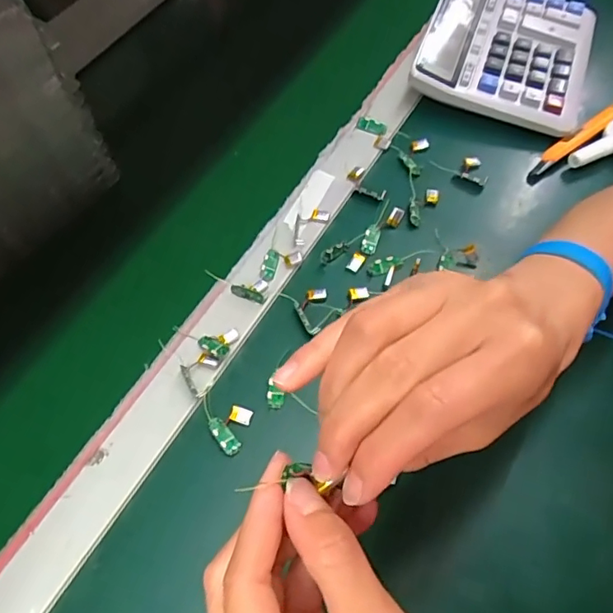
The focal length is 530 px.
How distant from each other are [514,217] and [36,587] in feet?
1.428

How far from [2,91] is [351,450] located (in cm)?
35.2

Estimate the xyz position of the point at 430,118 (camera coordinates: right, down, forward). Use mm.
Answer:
(117, -177, 499)

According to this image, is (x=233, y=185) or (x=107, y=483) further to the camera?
(x=233, y=185)

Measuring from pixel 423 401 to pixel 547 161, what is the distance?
37.1 centimetres

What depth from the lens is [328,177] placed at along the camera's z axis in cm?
47.2

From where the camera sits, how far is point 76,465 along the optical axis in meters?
0.358

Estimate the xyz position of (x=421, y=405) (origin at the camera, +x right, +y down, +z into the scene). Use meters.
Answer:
(0.038, 0.032, 0.174)

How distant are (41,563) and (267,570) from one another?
222mm

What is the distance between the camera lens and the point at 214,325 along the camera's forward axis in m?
0.410

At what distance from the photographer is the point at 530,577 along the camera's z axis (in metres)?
0.320

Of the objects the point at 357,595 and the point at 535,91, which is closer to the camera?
the point at 357,595

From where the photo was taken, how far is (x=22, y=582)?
32.2 centimetres

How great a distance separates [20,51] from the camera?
366 millimetres

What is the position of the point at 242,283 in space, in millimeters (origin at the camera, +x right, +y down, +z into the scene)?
(-51, -18, 421)

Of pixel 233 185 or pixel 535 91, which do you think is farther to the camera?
pixel 233 185

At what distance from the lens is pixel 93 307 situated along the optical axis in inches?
23.78

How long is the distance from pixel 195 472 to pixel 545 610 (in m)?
0.230

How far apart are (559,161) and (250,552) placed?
0.425 meters

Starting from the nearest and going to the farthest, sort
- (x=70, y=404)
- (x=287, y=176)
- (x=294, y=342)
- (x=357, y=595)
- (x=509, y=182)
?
(x=357, y=595) → (x=294, y=342) → (x=509, y=182) → (x=70, y=404) → (x=287, y=176)

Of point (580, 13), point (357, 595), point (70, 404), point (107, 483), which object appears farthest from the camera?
point (70, 404)

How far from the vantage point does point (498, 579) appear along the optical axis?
0.321 meters

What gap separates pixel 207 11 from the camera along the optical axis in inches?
48.90
